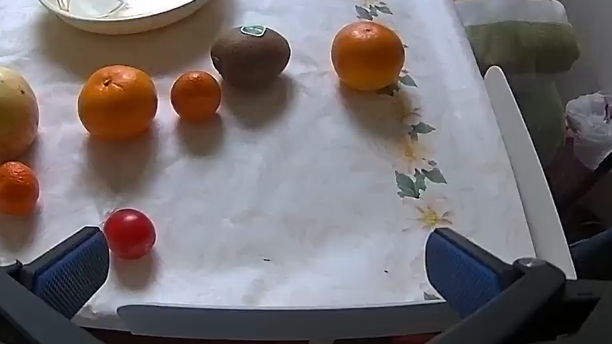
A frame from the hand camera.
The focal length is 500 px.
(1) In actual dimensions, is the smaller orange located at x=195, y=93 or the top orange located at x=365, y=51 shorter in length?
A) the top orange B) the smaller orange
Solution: B
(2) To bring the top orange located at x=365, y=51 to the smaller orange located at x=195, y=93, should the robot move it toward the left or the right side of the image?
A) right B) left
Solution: B
